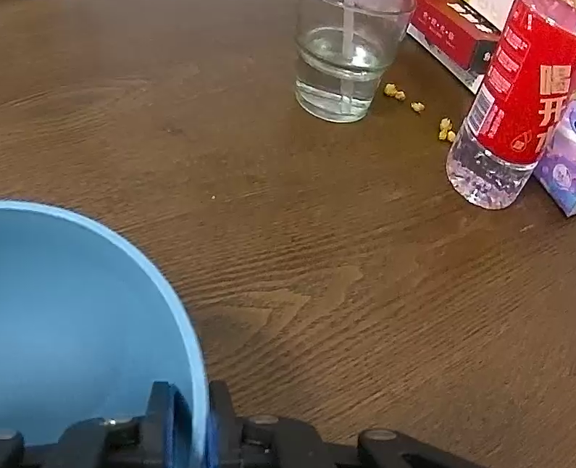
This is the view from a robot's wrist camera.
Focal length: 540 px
Query: Please determine how far apart the spot at pixel x=341, y=303 and the spot at pixel x=405, y=261 are. Measure in inches.
Result: Roughly 2.3 inches.
Query: If I'm looking through this camera, how far away is the spot at pixel x=352, y=64, in inches?
Result: 15.0 inches, roughly.
Query: The spot at pixel x=341, y=303 and the spot at pixel x=460, y=244: which is further from the camera?
Result: The more distant is the spot at pixel x=460, y=244.
Query: Say the depth of the spot at pixel x=405, y=261. Measure in inches.
Result: It's roughly 13.4 inches from the lens.
Query: What depth would a depth sensor at the camera report for the spot at pixel x=244, y=210, in inches?
Result: Depth: 13.5 inches.
Query: Tell me the distance between the camera and the spot at pixel x=368, y=340. Measure in inches.
Result: 11.8 inches.
